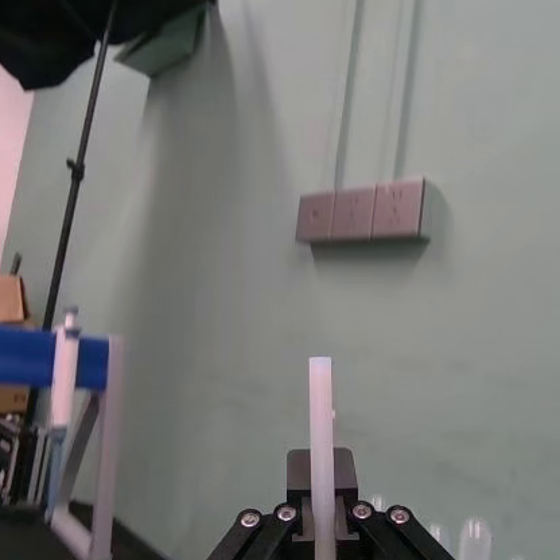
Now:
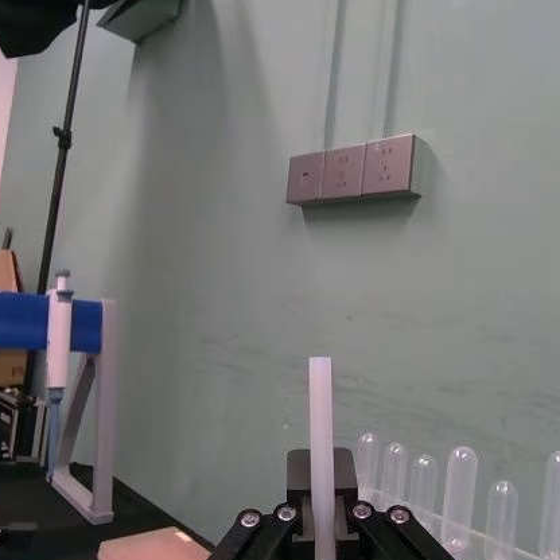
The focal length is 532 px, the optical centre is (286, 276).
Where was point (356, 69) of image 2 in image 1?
[367, 111]
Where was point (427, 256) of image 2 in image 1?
[436, 300]
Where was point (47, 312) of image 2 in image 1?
[54, 351]
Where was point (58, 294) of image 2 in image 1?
[65, 332]
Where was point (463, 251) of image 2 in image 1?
[473, 296]
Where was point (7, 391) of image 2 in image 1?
[8, 418]
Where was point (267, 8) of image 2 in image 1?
[280, 49]
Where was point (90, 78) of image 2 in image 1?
[105, 110]
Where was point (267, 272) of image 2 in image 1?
[274, 309]
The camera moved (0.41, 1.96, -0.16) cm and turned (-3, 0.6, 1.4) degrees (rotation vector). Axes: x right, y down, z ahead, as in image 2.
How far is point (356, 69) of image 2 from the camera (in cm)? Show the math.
Same point in image 1: (367, 111)
Lens distortion: small
Corrected for the turn = (367, 111) rotated by (3, -0.6, -1.4) degrees = (358, 78)
Disparity in y = 78 - 69 = 9 px, too small to triangulate
Estimated depth ≈ 92.6 cm
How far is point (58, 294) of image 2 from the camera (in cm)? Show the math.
Same point in image 1: (65, 332)
Lens distortion: small
Corrected for the turn = (65, 332) rotated by (3, -0.6, -1.4) degrees = (61, 310)
Disparity in y = 310 - 294 = 16 px
Pixels from centre = 310 - 276 = 34 px
Depth = (focal length · move down - pixels from centre · move ahead) / disparity = (532 · 1.96 - 34 · (-0.16)) / 16 = (1042.72 - (-5.44)) / 16 = 1048.16 / 16 = 65.5 cm
